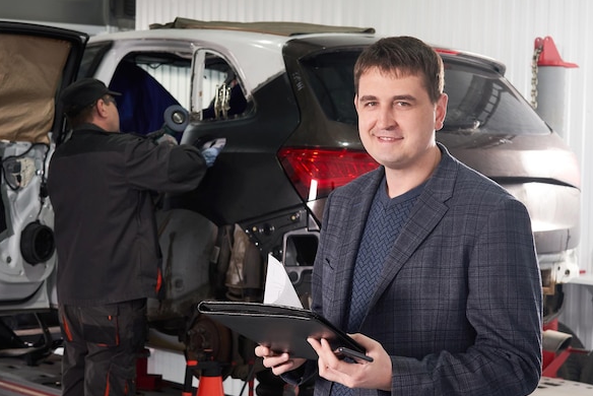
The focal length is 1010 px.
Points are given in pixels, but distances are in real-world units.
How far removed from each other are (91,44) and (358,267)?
3.54 metres

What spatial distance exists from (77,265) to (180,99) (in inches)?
138

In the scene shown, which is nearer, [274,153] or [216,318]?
[216,318]

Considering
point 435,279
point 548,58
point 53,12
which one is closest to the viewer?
point 435,279

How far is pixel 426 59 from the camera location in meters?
2.00

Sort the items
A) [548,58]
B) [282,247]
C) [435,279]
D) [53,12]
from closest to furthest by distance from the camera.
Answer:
[435,279] → [282,247] → [548,58] → [53,12]

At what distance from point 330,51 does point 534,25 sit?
3.16 m

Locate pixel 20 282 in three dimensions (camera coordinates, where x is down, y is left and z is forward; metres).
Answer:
(0.44, 1.42, 5.20)

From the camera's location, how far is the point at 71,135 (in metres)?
4.90

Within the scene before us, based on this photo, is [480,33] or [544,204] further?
[480,33]

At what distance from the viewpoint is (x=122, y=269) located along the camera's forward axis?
4.67 metres

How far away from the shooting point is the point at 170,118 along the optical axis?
4.89m

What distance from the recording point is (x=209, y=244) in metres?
4.72

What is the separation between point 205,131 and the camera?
15.5 ft

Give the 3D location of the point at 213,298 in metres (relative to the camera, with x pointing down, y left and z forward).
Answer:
(0.47, 0.39, 4.77)

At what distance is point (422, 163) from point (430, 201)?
0.10 metres

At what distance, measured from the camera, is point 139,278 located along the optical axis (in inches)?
184

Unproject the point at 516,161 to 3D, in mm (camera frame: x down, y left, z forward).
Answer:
(-160, -975, 4474)

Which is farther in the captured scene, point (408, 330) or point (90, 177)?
point (90, 177)

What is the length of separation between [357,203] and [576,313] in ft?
17.3

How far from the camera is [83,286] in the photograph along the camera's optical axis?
4744 mm

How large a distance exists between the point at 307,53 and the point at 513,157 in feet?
3.36

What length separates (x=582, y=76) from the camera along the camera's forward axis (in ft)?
22.7
